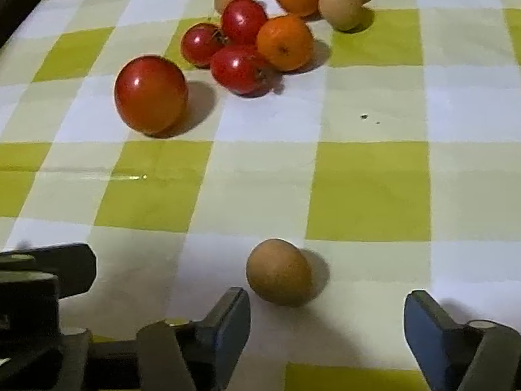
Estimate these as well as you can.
Between the red tomato at (150, 89) and the small brown fruit at (278, 271), which is tinier in actual size? -> the small brown fruit
Answer right or left: where is the small brown fruit at (278, 271) relative to the red tomato at (150, 89) in the photo? -> right
Using the red tomato at (150, 89) as the anchor, which vertical direction in the image is the small brown fruit at (278, 271)? Answer up or down. -> down
